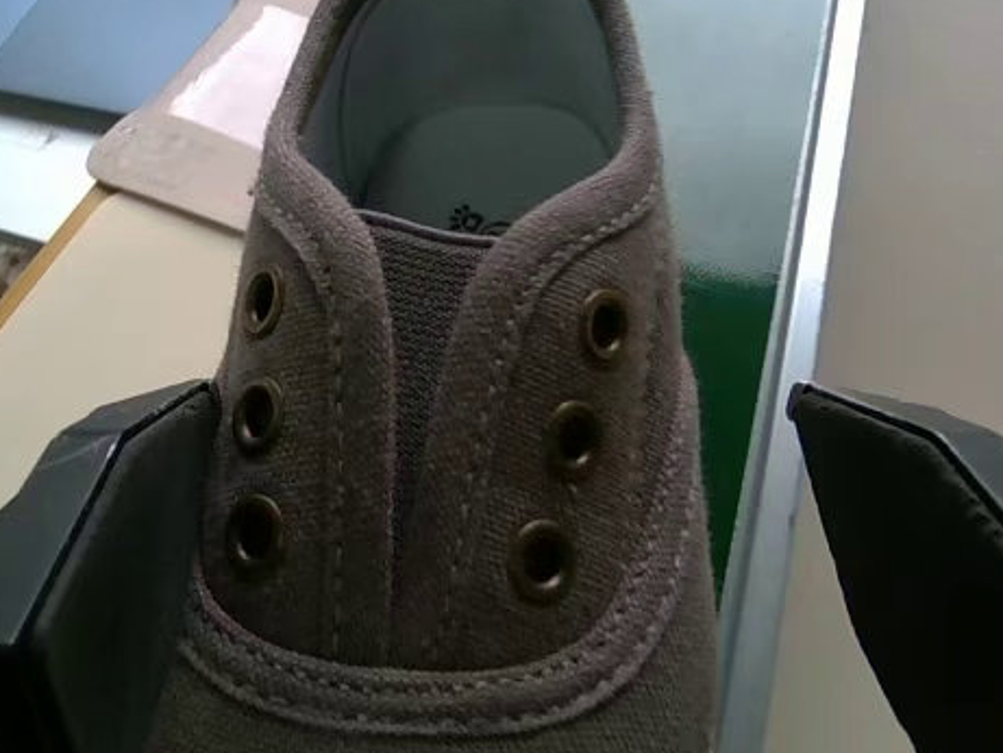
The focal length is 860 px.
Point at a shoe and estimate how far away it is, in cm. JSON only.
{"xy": [449, 638], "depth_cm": 8.4}
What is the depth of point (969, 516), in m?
0.071
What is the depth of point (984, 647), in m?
0.068
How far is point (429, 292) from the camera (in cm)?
9.0
